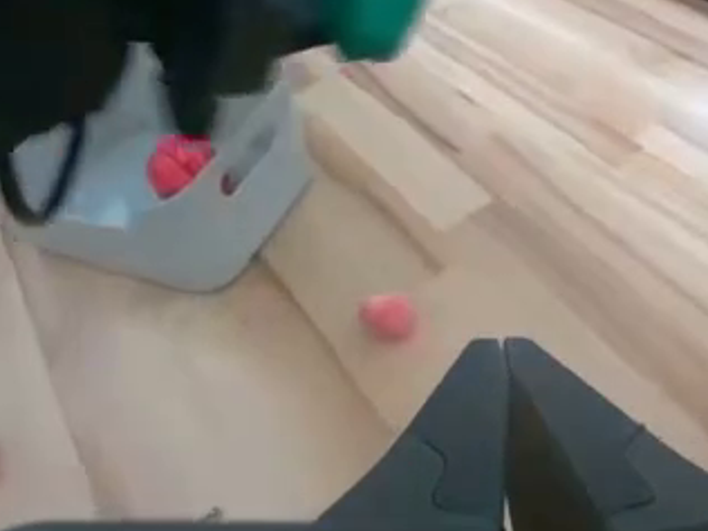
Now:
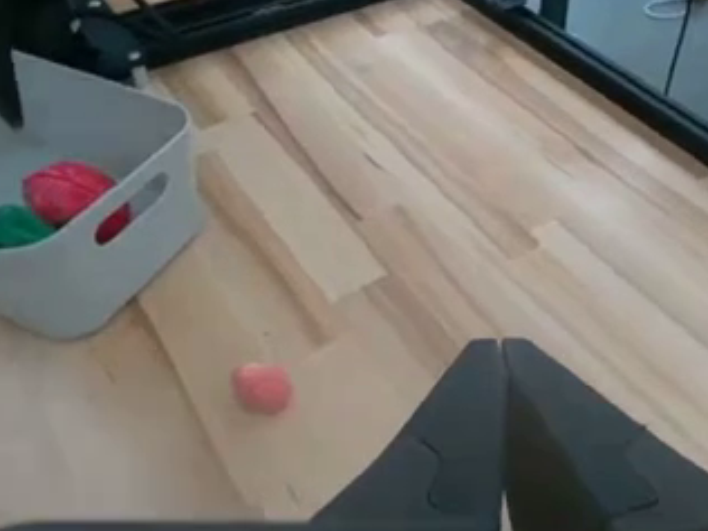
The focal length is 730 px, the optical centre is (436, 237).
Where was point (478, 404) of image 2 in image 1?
on the gripper
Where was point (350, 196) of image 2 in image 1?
[446, 130]
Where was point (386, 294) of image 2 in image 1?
[495, 217]
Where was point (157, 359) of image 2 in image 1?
[287, 304]
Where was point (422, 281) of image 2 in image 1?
[528, 199]
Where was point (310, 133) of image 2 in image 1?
[398, 78]
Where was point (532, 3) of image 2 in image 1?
out of view
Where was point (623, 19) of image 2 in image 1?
out of view
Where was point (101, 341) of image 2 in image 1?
[234, 295]
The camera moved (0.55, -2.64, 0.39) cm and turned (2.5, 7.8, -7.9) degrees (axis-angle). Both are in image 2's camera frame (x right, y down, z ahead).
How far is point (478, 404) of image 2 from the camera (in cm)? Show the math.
Same point in image 1: it moves with the camera, so can't triangulate
Estimated depth ≈ 8.1 cm
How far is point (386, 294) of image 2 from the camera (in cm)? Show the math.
Same point in image 1: (495, 217)
Lens distortion: small
With the camera's turn undone = (495, 217) rotated by (-2.5, -7.8, 7.9) degrees = (396, 250)
Shift in y = 250 − 294 = -44 px
Pixels from centre = 250 − 237 = 13 px
Depth = (focal length × move down − pixels from centre × move ahead) / shift = (730 × (-2.64) − 13 × 0.39) / (-44) = (-1927.2 − 5.07) / (-44) = -1932.27 / (-44) = 43.9 cm
